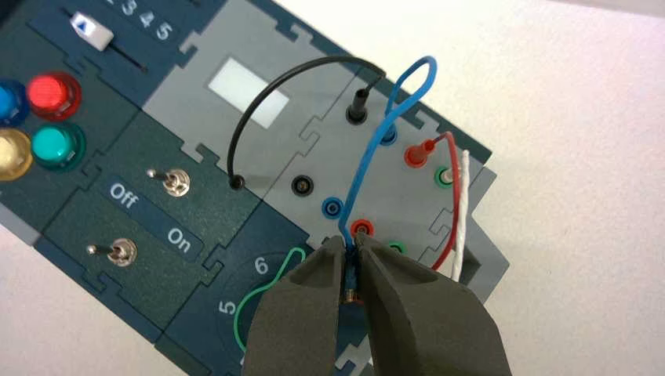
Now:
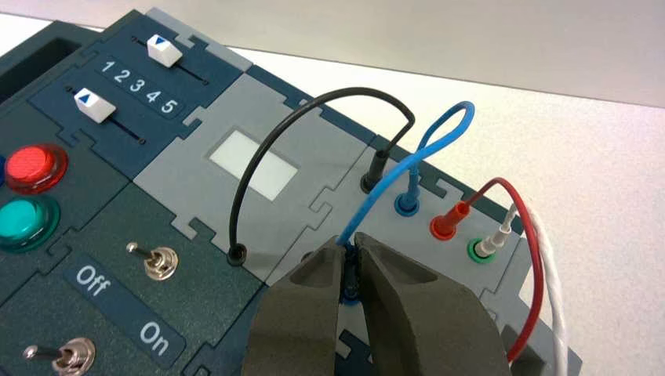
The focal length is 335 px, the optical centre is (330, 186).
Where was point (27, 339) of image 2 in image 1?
[84, 238]
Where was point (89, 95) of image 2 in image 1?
[85, 22]
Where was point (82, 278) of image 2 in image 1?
[115, 193]
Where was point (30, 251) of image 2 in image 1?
[68, 171]
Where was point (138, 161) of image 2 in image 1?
[143, 90]
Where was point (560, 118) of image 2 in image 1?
[566, 33]
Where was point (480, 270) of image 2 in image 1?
[443, 194]
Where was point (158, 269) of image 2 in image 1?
[175, 188]
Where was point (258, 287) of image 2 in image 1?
[257, 203]
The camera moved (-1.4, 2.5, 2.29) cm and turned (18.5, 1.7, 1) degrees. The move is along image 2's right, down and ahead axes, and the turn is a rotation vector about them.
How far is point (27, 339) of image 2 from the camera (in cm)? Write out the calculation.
Same point in image 1: (84, 238)
Lens distortion: small
Without the rotation = (84, 238) rotated by (-18.5, -1.7, -1) degrees = (40, 367)
Disparity in y = 367 − 339 = 28 px
Pixels from centre = 367 − 186 = 181 px
Depth = (focal length × move down − pixels from centre × move ahead) / disparity = (335 × 2.5 − 181 × 2.29) / 28 = (837.5 − 414.49) / 28 = 423.01 / 28 = 15.1 cm
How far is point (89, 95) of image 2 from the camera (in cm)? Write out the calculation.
Same point in image 1: (85, 22)
Lens distortion: small
Without the rotation = (85, 22) rotated by (-18.5, -1.7, -1) degrees = (92, 143)
Disparity in y = 143 − 95 = 48 px
Pixels from centre = 143 − 186 = -43 px
Depth = (focal length × move down − pixels from centre × move ahead) / disparity = (335 × 2.5 − (-43) × 2.29) / 48 = (837.5 − (-98.47)) / 48 = 935.97 / 48 = 19.5 cm
